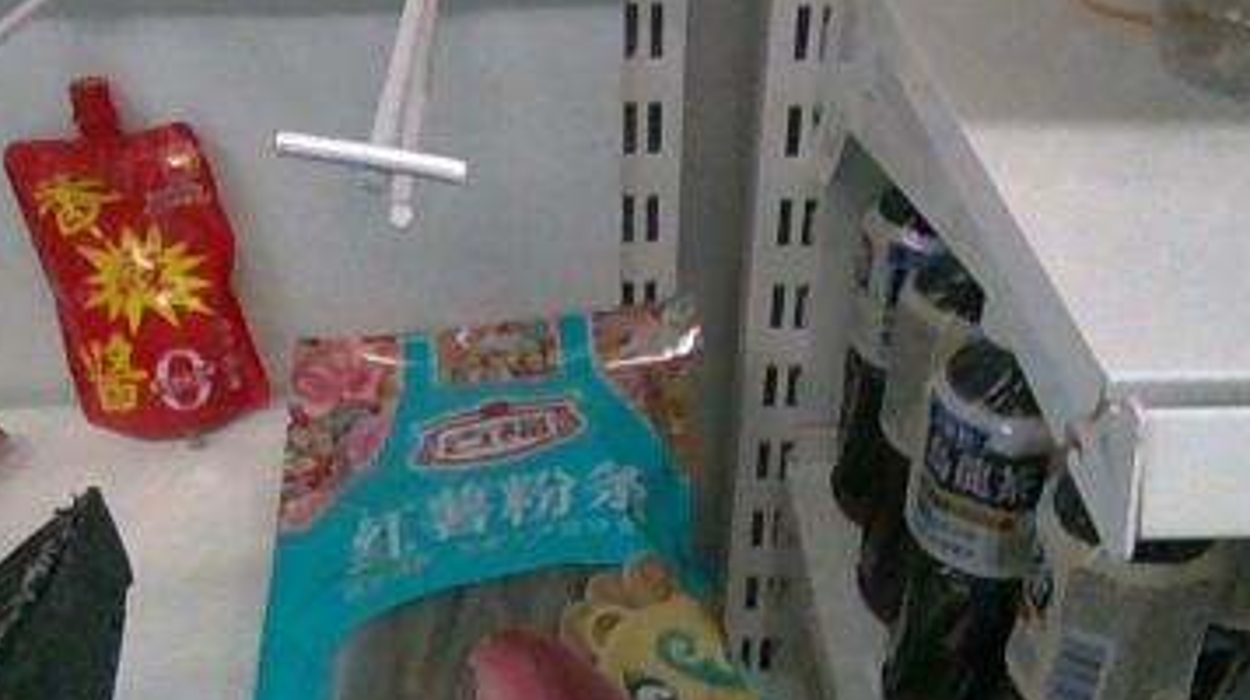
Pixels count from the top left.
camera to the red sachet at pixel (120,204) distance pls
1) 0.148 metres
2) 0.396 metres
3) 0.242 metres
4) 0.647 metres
4)
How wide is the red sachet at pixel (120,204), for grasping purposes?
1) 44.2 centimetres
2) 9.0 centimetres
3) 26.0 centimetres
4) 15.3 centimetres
2)
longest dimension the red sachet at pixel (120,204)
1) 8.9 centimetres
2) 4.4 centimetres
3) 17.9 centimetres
3)
